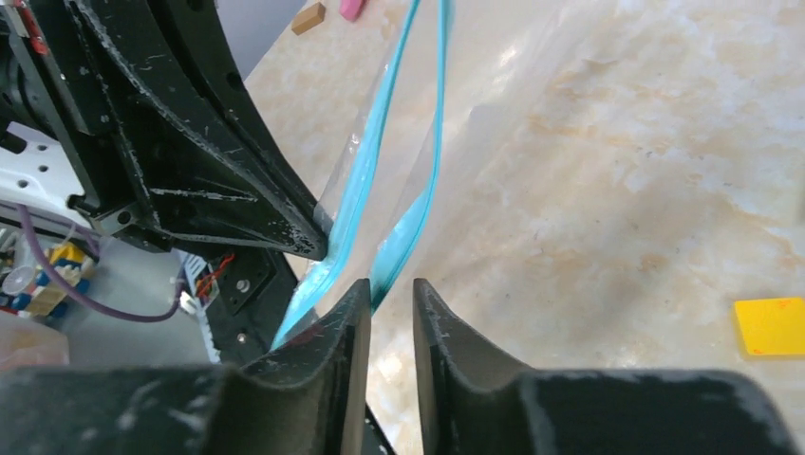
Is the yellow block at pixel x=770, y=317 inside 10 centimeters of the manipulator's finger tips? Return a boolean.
False

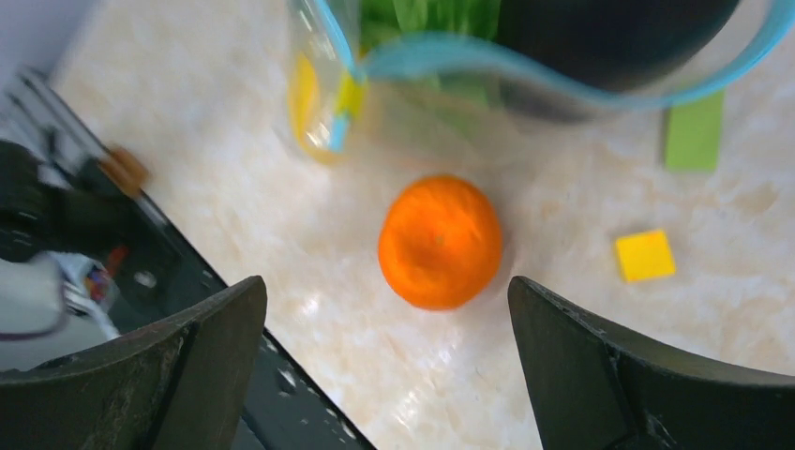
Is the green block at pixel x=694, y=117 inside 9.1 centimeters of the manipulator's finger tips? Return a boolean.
False

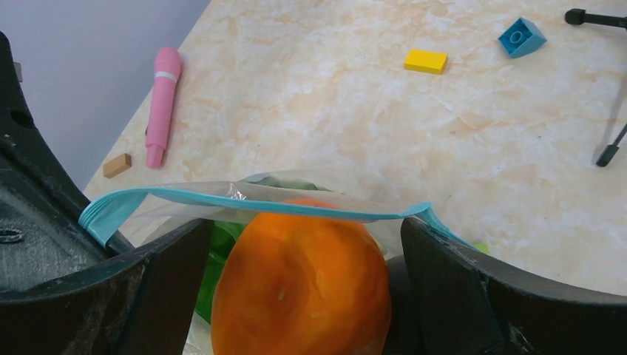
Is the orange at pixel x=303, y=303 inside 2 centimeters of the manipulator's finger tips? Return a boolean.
False

